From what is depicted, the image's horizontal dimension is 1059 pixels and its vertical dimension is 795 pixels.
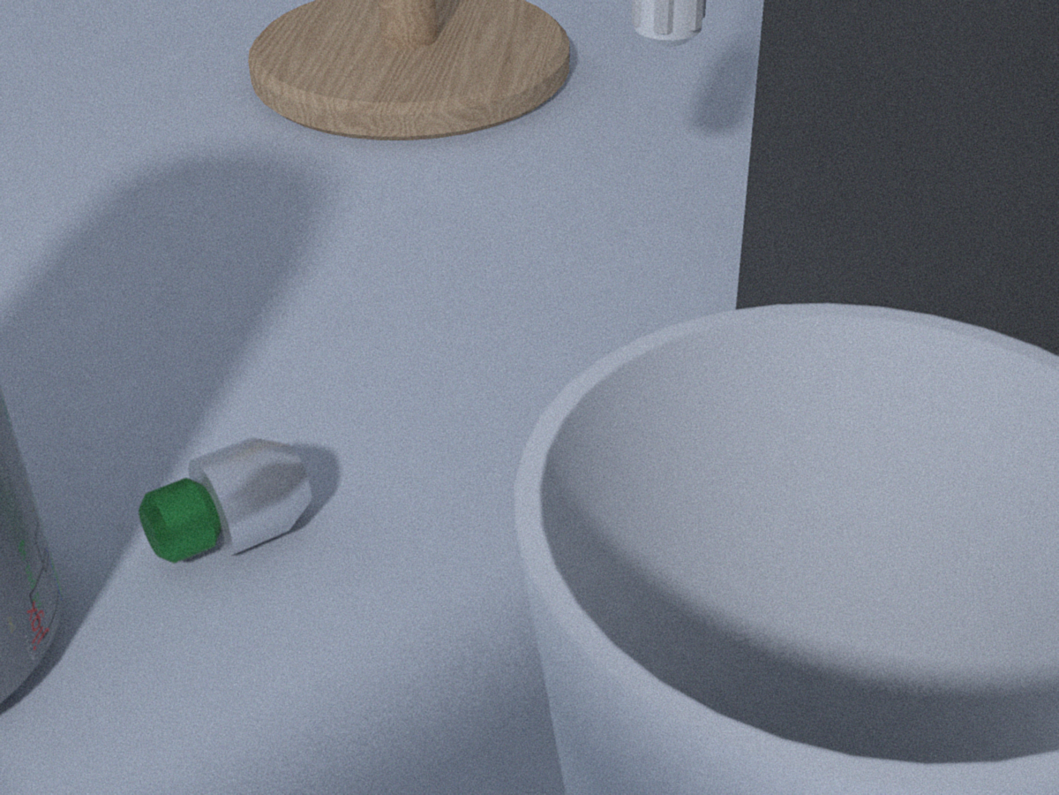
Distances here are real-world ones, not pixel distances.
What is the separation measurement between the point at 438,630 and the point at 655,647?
3.33 inches

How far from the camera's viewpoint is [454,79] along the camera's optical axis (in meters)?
0.47

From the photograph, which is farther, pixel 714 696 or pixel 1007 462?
pixel 714 696

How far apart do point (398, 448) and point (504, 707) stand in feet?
0.28

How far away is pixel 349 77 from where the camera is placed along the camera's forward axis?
18.82 inches

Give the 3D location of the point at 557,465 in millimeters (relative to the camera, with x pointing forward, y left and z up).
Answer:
(172, -4, -8)

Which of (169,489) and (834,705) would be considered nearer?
(834,705)

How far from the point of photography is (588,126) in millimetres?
476

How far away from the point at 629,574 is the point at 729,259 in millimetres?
219

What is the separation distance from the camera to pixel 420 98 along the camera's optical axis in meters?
0.46

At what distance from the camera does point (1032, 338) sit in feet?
0.77

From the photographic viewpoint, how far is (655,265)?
401 mm

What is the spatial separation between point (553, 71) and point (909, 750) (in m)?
0.32

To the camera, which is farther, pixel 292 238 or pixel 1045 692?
pixel 292 238

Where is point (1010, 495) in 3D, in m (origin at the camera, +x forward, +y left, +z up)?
(0.191, -0.067, -0.014)

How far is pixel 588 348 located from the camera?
367mm

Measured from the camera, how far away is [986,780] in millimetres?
128
